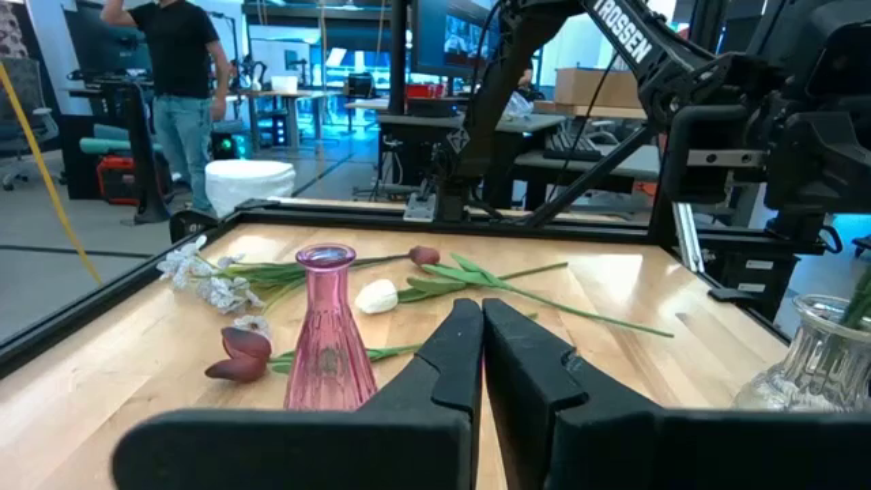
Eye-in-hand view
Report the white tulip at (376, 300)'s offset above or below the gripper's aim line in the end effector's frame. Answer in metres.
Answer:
down by 0.157
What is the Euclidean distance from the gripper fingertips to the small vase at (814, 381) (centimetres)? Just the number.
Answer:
24.8
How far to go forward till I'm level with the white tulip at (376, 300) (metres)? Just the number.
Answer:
0.333
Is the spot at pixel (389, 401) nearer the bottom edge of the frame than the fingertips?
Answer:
yes
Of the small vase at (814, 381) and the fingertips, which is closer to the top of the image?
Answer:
the fingertips
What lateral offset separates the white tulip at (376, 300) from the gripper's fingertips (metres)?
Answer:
left by 0.079
